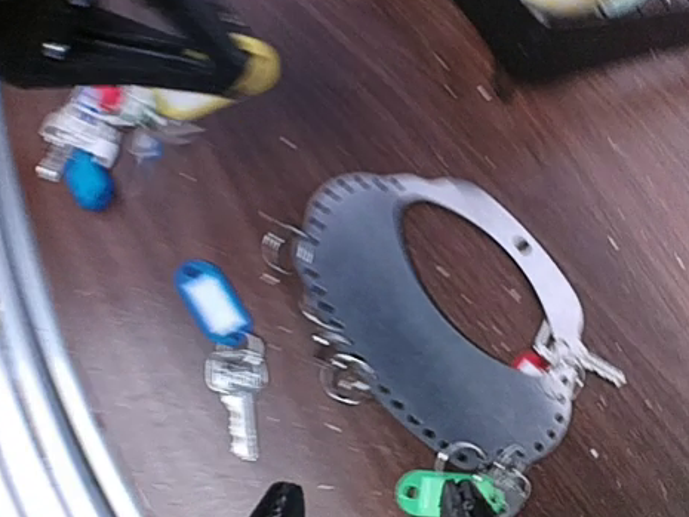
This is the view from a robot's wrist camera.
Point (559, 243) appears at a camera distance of 259 mm.
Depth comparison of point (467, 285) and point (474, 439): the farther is point (467, 285).
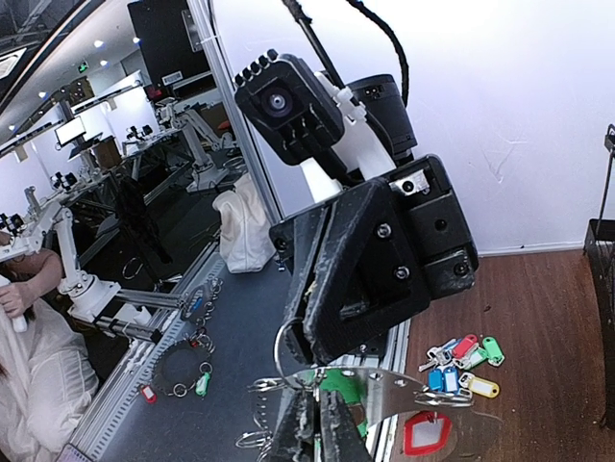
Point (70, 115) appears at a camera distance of 2607 mm.
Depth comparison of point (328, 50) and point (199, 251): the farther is point (199, 251).
